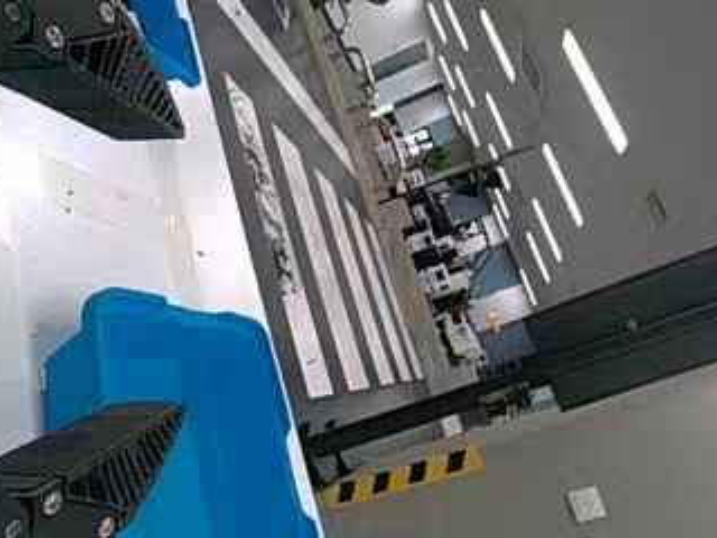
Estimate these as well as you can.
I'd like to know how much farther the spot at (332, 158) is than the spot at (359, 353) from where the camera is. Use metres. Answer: 1.99 m.
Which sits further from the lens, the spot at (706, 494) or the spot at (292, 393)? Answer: The spot at (292, 393).
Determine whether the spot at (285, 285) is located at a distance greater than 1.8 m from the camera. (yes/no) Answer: Yes.
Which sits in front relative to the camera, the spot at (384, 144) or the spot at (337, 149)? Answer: The spot at (337, 149).
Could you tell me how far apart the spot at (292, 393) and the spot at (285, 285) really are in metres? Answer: 0.70 m.
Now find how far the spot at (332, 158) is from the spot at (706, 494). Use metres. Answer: 4.95 m.
